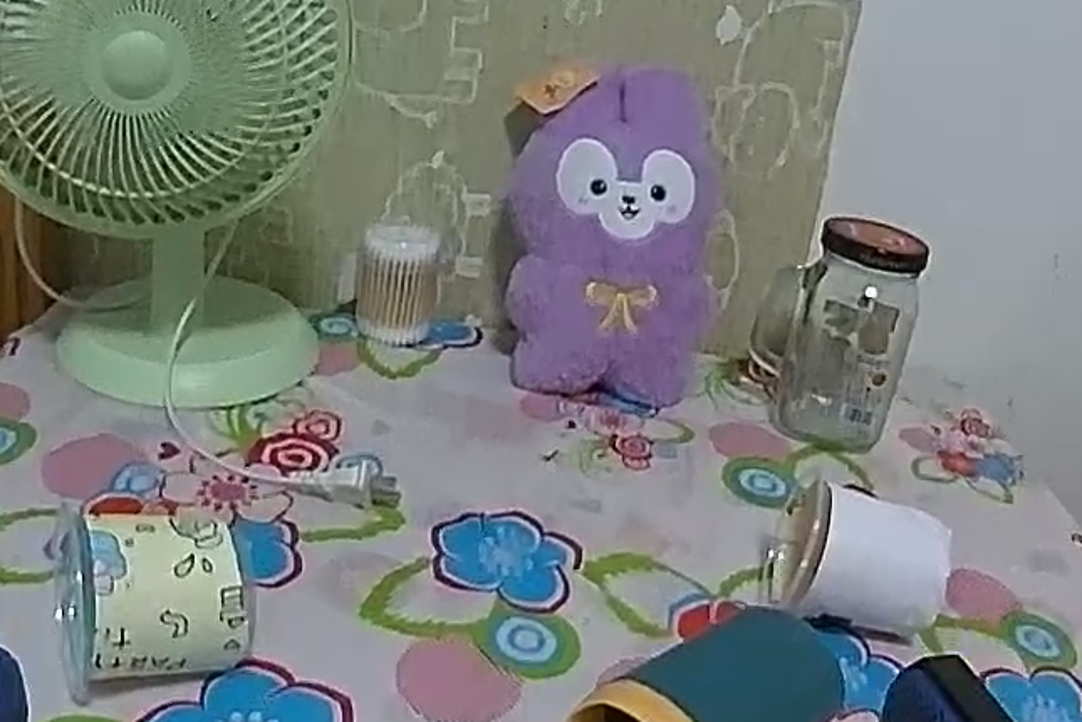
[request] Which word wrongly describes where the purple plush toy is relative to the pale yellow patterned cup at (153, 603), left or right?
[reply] left
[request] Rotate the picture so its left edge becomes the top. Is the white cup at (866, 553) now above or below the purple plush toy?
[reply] below
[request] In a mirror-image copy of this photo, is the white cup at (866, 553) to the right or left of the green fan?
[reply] left
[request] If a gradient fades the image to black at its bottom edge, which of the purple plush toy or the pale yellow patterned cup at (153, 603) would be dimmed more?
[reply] the pale yellow patterned cup
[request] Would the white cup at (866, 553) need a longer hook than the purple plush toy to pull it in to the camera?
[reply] no
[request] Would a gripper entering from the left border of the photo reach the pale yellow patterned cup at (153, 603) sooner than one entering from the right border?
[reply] yes
